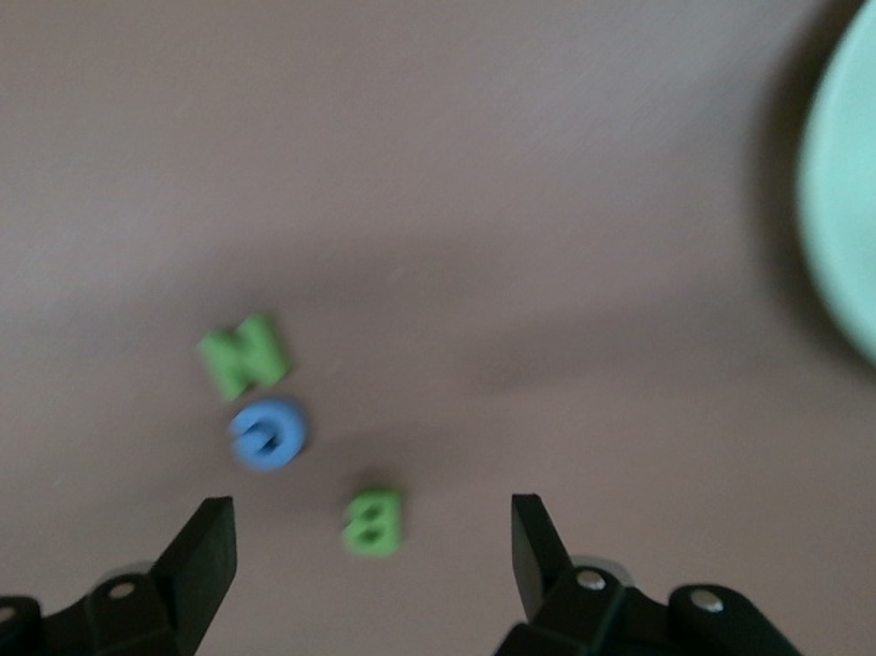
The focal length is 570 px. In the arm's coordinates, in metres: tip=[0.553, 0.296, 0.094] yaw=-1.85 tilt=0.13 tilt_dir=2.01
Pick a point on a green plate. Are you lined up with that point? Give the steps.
Green plate: at (838, 150)
Going straight down, the gripper lands at: (404, 394)
Error right in the image ≈ 0.168 m
Error up in the image ≈ 0.104 m
Image right, in the arm's axes = (cos(yaw), sin(yaw)) = (cos(-1.85), sin(-1.85)) = (-0.276, -0.961)
Image up, in the arm's axes = (-sin(yaw), cos(yaw)) = (0.961, -0.276)
Move = error right × image right + error up × image up = 0.168 × (-0.276, -0.961) + 0.104 × (0.961, -0.276) = (0.054, -0.190) m
Goal = tip + move = (0.553, 0.296) + (0.054, -0.190) = (0.607, 0.106) m
Length of the move = √(0.054² + (-0.190)²) = 0.198 m
Lined up (within 0.02 m)? 0.198 ≥ 0.02, so no
